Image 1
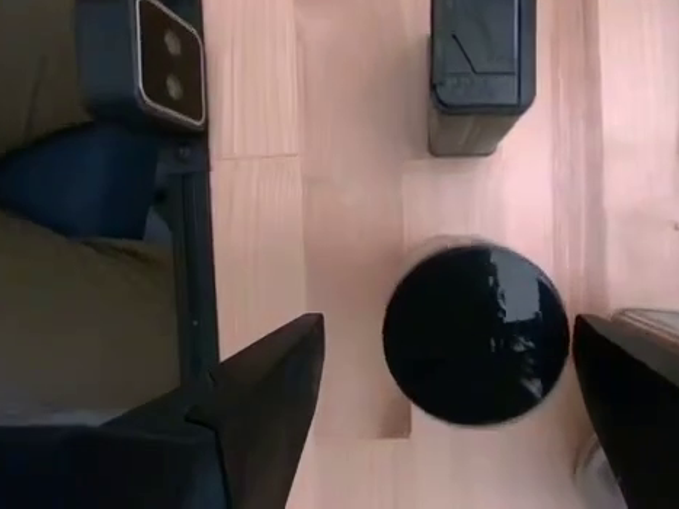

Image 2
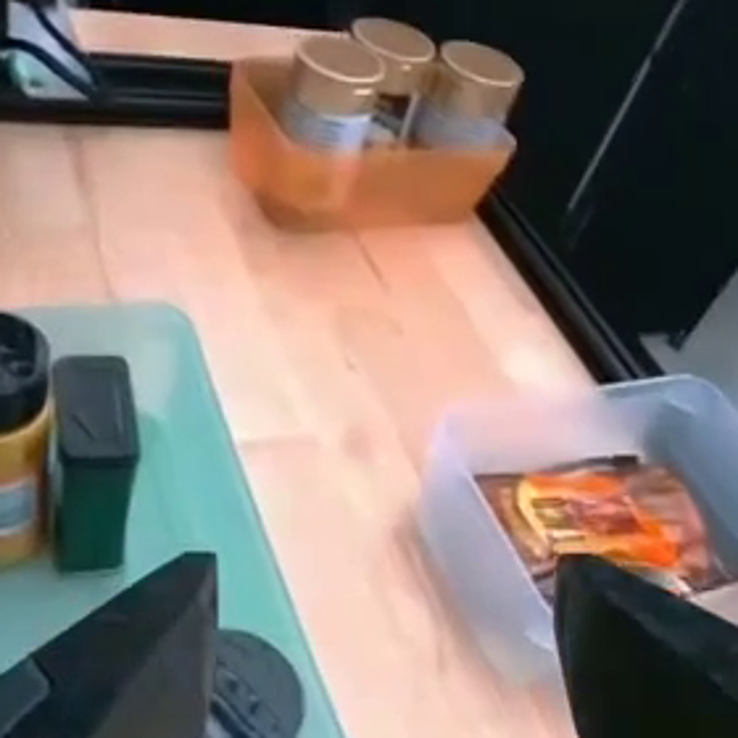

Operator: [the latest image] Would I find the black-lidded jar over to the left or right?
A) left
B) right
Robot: A
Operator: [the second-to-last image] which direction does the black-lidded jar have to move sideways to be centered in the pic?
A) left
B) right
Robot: A
